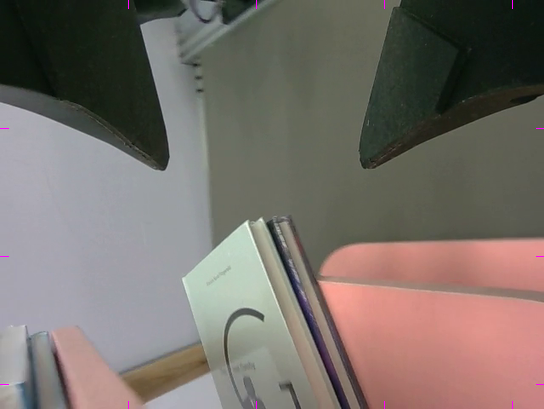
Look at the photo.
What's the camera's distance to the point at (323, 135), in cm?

48.4 centimetres

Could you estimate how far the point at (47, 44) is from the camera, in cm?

6.5 centimetres

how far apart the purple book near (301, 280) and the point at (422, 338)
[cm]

8.9 centimetres

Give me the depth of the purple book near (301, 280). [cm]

24.9 centimetres

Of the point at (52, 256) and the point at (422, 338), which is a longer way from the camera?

the point at (52, 256)

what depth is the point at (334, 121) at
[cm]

46.4 centimetres

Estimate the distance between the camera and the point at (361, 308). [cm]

22.3 centimetres

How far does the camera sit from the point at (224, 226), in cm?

74.1 centimetres

